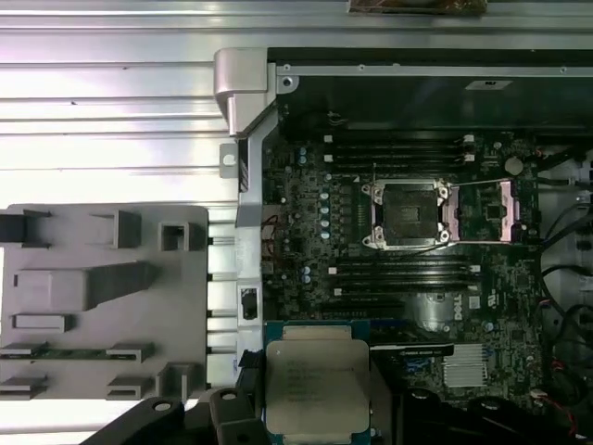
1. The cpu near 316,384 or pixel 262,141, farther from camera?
pixel 262,141
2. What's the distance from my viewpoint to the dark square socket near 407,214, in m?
0.390 meters
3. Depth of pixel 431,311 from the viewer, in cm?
38.8 centimeters
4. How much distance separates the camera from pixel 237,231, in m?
0.236 meters
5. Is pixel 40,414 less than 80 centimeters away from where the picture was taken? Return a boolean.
true
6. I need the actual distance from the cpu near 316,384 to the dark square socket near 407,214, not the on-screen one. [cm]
27.8 centimeters
